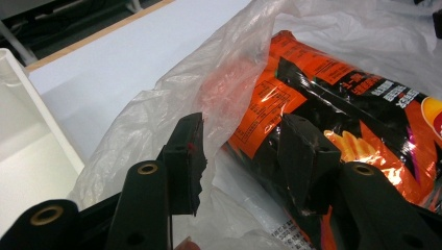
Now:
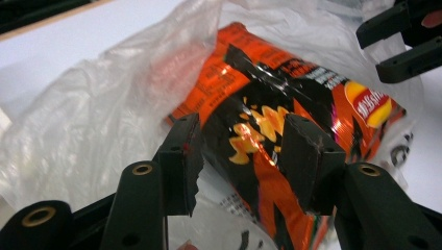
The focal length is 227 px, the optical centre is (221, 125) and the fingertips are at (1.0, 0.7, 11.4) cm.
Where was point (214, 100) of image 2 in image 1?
[268, 122]
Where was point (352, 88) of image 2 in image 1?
[431, 105]
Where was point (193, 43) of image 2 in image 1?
[243, 59]
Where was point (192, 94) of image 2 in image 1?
[246, 116]
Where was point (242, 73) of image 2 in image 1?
[297, 90]
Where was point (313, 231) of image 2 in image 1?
out of view
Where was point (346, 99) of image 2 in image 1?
[424, 121]
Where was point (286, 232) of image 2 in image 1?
out of view
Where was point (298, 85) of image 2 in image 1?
[363, 104]
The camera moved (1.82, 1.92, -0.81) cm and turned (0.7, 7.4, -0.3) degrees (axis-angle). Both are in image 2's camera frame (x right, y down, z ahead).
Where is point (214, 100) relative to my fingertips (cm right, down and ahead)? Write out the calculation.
Match in image 1: (268, 122)
Lens distortion: small
Corrected for the turn = (268, 122) rotated by (-0.7, -7.4, 0.3) degrees = (238, 125)
Shift in y = 125 − 100 = 25 px
Pixels from centre = 125 − 125 = 0 px
Depth = (focal length × move down − pixels from centre × move ahead) / shift = (227 × 1.92 − 0 × (-0.81)) / 25 = (435.84 − 0) / 25 = 435.84 / 25 = 17.4 cm
Right of the camera = (x − centre x) × depth / focal length = (214 − 221) × 17.4 / 227 = -0.5 cm
Down from the camera = (y − centre y) × depth / focal length = (100 − 125) × 17.4 / 227 = -1.9 cm
From the fingertips = (right, down, depth) − fingertips = (-0.5, -1.9, 17.4) − (1.0, 0.7, 11.4) = (-1.5, -2.6, 6.0) cm
Between the fingers? no
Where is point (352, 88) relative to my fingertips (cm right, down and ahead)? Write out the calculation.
Match in image 1: (431, 105)
Lens distortion: small
Corrected for the turn = (431, 105) rotated by (-0.7, -7.4, 0.3) degrees = (382, 111)
Shift in x = 382 − 352 = 30 px
Pixels from centre = 382 − 221 = 161 px
Depth = (focal length × move right − pixels from centre × move ahead) / shift = (227 × 1.82 − 161 × (-0.81)) / 30 = (413.14 − (-130.41)) / 30 = 543.55 / 30 = 18.1 cm
Right of the camera ≈ 10.6 cm
Down from the camera ≈ -3.0 cm
From the fingertips = (right, down, depth) − fingertips = (10.6, -3.0, 18.1) − (1.0, 0.7, 11.4) = (9.6, -3.7, 6.7) cm
Between the fingers? no
